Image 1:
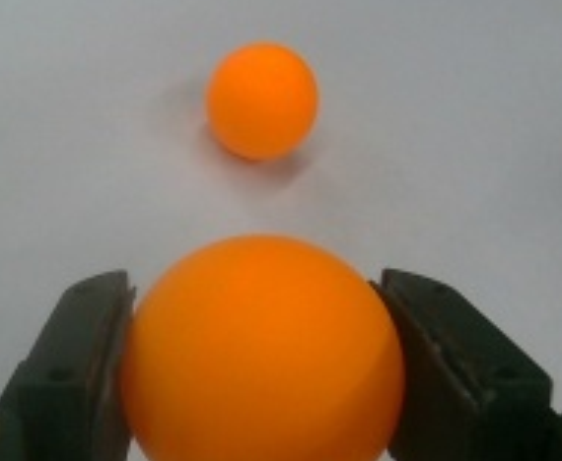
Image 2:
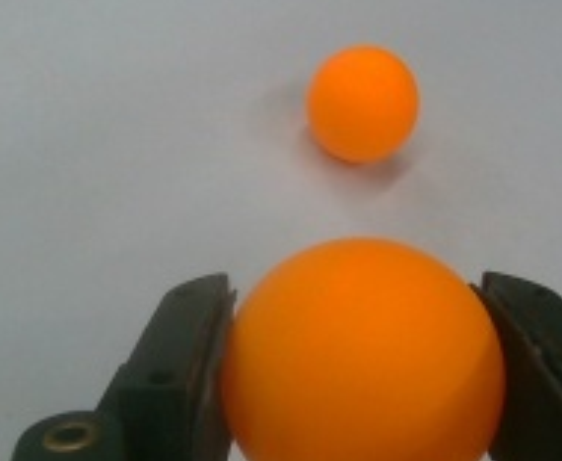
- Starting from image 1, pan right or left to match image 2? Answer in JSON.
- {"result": "left"}
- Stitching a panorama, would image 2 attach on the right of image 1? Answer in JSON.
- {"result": "no"}
